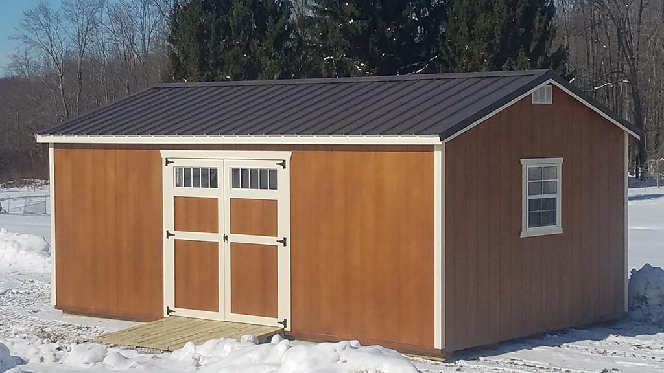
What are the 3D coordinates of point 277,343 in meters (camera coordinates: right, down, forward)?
(-0.50, 1.43, 8.84)

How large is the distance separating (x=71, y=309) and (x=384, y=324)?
187 inches

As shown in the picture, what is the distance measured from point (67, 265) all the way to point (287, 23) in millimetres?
20751

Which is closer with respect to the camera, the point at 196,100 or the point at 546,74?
the point at 546,74

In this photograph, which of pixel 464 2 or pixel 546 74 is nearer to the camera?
pixel 546 74

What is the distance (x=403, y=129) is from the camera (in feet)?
32.4

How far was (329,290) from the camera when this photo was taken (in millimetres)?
10602

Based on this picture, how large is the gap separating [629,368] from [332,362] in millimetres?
3293

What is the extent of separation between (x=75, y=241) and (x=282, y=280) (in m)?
3.32

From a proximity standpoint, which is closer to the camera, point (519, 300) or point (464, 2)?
point (519, 300)

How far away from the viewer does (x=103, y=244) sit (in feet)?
40.9

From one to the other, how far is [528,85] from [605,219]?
2307 millimetres

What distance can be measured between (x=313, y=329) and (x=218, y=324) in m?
1.23

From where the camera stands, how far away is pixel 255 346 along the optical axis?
29.0 ft

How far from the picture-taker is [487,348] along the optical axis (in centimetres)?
1038

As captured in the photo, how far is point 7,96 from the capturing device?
62.9 metres

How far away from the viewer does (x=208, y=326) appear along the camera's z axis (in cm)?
1113

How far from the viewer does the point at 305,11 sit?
154 ft

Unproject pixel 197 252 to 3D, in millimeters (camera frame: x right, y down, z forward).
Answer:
(-1609, 795, 11656)

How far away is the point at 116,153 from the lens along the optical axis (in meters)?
12.2

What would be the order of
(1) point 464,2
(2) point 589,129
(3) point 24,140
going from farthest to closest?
1. (3) point 24,140
2. (1) point 464,2
3. (2) point 589,129

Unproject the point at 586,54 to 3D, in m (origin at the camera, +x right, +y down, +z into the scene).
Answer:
(12.44, -6.48, 47.62)

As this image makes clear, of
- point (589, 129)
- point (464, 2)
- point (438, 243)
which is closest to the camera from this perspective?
point (438, 243)
